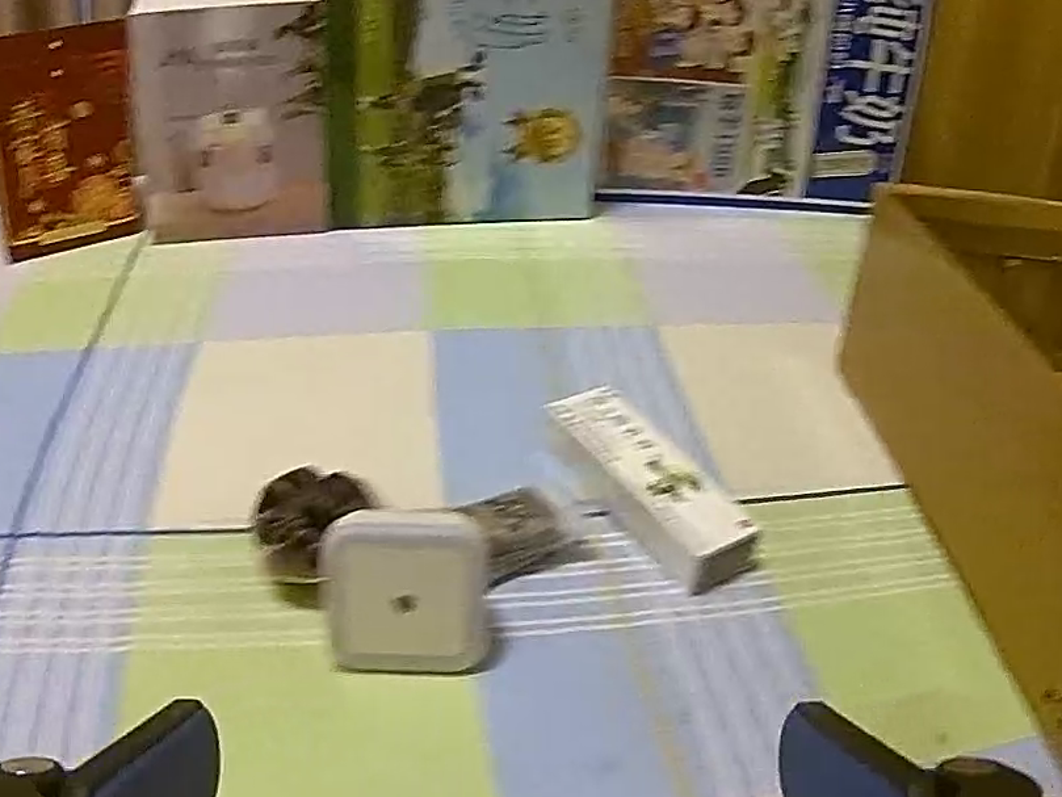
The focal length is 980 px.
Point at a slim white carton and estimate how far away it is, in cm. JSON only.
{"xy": [649, 487], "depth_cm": 45.8}
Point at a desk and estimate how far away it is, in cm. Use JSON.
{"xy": [292, 419], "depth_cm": 52.9}
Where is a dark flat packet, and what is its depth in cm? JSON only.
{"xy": [521, 537], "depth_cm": 44.0}
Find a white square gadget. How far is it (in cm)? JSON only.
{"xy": [406, 605], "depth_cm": 38.3}
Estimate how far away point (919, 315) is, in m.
0.482
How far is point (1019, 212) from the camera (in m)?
0.529
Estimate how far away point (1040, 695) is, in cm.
37.6
